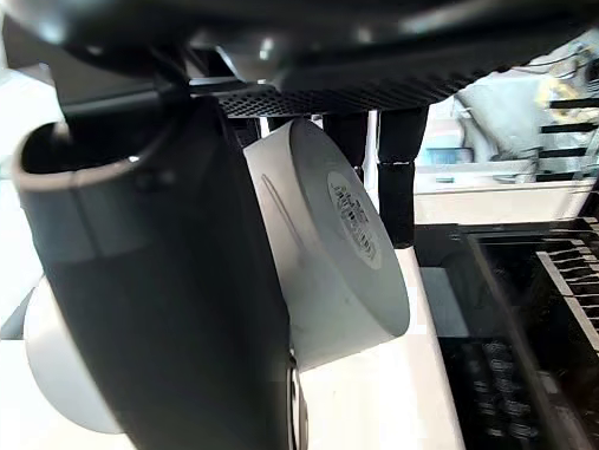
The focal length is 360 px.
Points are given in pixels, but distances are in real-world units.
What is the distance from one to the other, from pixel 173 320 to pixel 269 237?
0.034m

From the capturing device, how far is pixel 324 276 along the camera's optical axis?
8.4 centimetres

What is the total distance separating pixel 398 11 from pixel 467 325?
506mm

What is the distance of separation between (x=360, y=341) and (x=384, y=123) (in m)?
0.076

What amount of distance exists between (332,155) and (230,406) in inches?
3.02

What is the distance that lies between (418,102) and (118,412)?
8.5cm

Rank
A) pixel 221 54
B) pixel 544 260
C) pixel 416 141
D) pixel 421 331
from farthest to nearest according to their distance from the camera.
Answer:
1. pixel 544 260
2. pixel 421 331
3. pixel 416 141
4. pixel 221 54

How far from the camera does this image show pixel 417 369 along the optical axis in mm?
399

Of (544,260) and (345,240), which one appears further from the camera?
(544,260)

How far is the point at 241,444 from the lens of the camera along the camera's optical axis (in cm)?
6.9

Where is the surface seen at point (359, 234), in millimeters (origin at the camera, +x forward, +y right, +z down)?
(102, 17, 3)

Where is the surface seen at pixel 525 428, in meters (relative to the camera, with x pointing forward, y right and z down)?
(0.383, 0.243, 0.218)

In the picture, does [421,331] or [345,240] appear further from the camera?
[421,331]

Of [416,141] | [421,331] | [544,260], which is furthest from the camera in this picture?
[544,260]

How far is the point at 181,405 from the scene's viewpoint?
62 millimetres

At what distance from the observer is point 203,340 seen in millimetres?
58

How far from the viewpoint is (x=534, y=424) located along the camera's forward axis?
38.7 cm

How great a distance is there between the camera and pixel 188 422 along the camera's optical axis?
0.064m

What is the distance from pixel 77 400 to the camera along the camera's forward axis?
0.105 metres

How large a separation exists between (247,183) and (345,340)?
5.1 cm

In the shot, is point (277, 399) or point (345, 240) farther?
point (345, 240)

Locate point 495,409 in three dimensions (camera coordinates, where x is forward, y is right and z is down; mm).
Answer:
(397, 218, 204)

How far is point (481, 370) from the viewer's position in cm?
42.9
